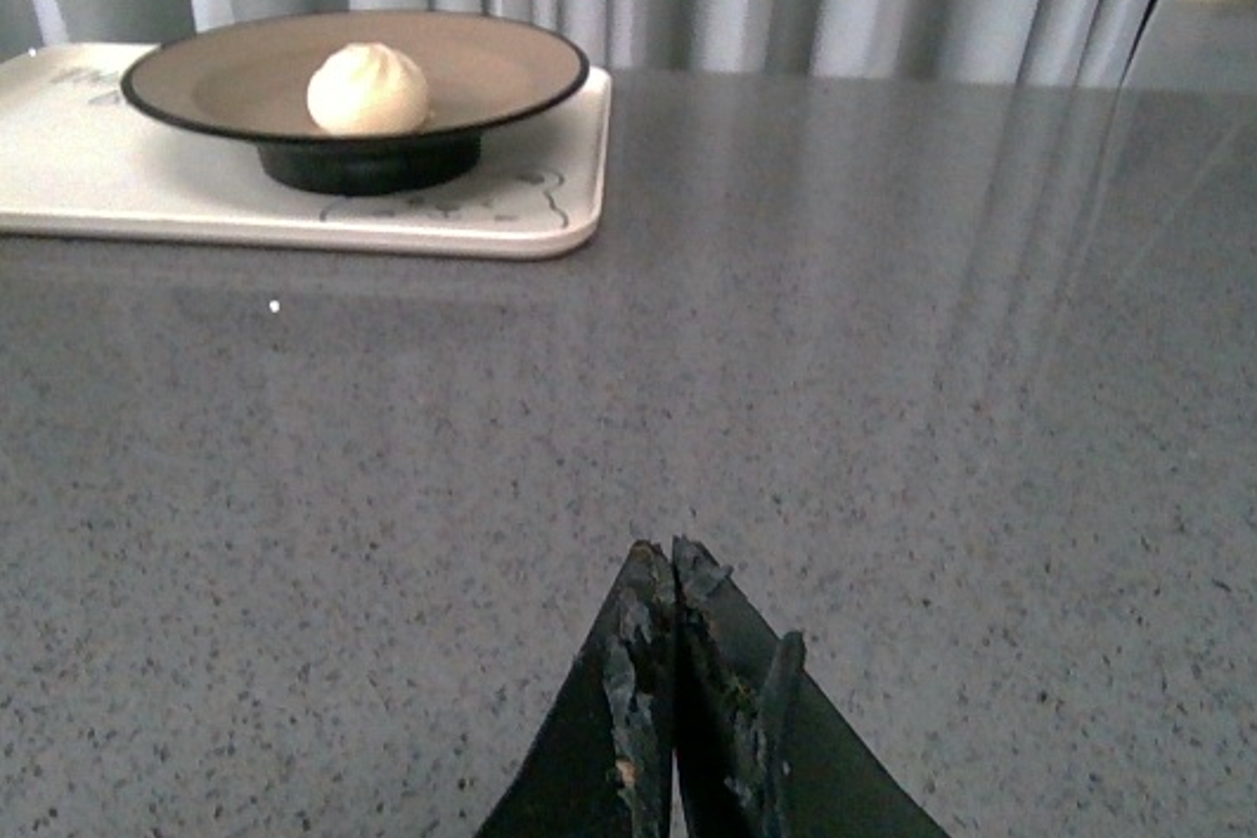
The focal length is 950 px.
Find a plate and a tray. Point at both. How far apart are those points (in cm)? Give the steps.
Plate: at (233, 81), depth ~ 49.8 cm
Tray: at (34, 147), depth ~ 51.1 cm
Gap across the image ~ 11.8 cm
Depth gap = 51.1 - 49.8 = 1.3 cm
Straight-line distance = sqrt(gap across the image**2 + depth gap**2) = sqrt(11.8**2 + 1.3**2) = 11.9 cm
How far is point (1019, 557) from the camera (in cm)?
25.8
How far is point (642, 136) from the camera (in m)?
0.56
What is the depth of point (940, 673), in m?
0.22
